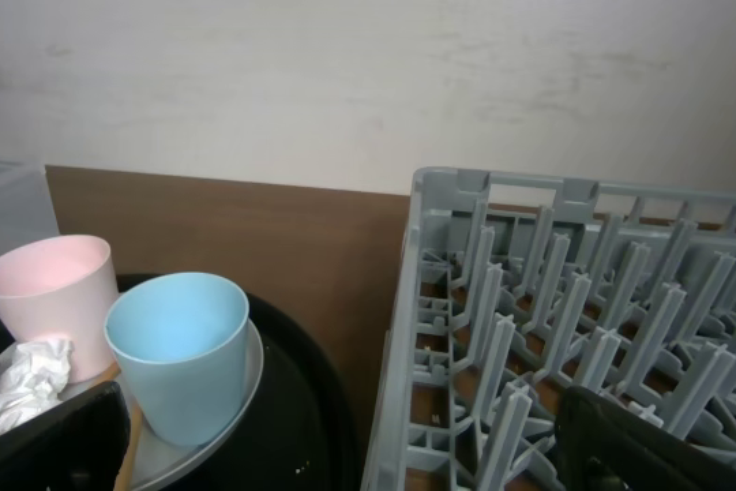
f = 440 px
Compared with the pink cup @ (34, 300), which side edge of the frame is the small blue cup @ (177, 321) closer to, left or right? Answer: right
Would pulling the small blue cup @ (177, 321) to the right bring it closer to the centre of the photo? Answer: yes
